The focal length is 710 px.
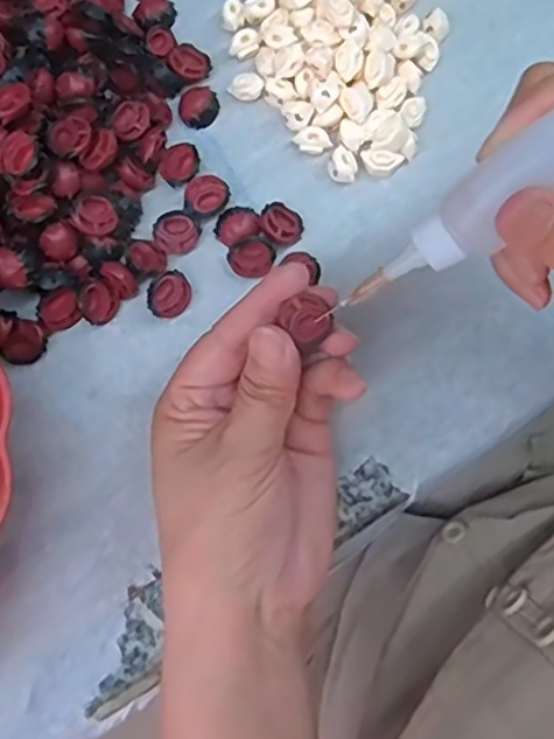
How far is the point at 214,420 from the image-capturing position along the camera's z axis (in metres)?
0.27

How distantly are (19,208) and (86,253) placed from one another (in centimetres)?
3.4

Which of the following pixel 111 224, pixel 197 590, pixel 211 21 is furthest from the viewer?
pixel 211 21

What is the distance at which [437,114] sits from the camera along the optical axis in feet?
1.06

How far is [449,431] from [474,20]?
0.652ft

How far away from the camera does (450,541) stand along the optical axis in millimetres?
368

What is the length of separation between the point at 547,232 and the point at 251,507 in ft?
0.43

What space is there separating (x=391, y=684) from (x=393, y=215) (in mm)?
211

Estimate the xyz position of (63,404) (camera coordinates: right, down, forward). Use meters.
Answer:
(-0.090, 0.013, 0.304)

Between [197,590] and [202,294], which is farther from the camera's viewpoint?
[202,294]

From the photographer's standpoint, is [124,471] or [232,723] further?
[124,471]

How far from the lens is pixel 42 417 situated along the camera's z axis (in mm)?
302

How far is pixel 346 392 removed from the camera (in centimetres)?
25.1

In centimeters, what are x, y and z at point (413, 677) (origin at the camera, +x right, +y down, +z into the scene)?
(6.0, 13.3, 35.3)

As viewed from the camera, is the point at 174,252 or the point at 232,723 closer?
the point at 232,723

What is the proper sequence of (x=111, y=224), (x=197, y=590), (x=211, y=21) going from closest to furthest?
(x=197, y=590) → (x=111, y=224) → (x=211, y=21)

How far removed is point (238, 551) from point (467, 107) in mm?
224

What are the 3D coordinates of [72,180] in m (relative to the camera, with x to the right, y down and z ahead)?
(-0.085, -0.079, 0.282)

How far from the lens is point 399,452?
31.3cm

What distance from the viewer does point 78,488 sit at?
0.30 m

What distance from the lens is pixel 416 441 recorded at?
0.31 meters

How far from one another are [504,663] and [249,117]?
23.9 centimetres

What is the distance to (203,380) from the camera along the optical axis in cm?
26.7
